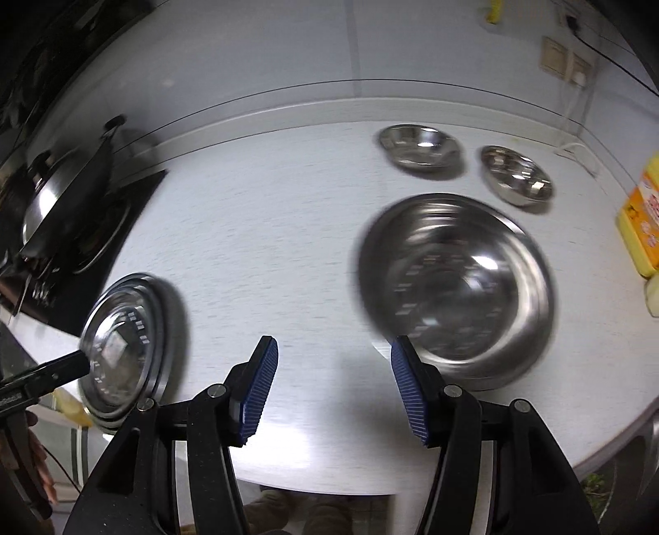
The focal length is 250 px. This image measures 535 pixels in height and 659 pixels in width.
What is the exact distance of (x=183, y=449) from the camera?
5.83 inches

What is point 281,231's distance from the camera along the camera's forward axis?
257 mm

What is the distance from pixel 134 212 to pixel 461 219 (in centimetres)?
52.0

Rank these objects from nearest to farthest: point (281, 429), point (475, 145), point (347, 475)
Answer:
point (347, 475) < point (281, 429) < point (475, 145)

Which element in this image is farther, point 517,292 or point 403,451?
point 517,292

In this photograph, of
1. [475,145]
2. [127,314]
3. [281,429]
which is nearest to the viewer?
[281,429]

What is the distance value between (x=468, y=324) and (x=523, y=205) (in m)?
0.182

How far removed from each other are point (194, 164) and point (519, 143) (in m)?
0.607

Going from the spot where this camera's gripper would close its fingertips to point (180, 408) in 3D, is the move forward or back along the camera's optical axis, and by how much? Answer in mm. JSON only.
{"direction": "back", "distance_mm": 62}

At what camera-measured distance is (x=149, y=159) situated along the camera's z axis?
1.519ft

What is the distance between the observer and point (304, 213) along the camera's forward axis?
26.7 cm

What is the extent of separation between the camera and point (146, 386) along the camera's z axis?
6.74 inches

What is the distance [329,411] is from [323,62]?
1.642ft

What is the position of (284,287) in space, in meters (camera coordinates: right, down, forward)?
(-0.040, 0.009, 0.218)

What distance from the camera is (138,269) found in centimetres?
27.4

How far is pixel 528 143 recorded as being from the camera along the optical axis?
307 millimetres

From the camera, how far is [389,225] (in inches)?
7.57

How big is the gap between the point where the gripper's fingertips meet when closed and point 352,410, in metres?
0.062

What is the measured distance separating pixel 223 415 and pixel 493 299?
8.01 inches

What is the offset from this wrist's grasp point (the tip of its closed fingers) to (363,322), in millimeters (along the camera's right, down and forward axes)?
(24, -2, 60)

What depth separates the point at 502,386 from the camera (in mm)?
139

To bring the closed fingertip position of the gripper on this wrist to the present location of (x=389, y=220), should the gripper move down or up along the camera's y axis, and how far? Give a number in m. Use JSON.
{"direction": "up", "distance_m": 0.081}

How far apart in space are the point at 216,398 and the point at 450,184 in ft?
0.982

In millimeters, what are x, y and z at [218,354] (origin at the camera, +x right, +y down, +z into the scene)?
(-94, 65, 193)

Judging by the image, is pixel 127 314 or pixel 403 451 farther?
pixel 127 314

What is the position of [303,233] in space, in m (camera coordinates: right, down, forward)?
(-0.027, -0.043, 0.250)
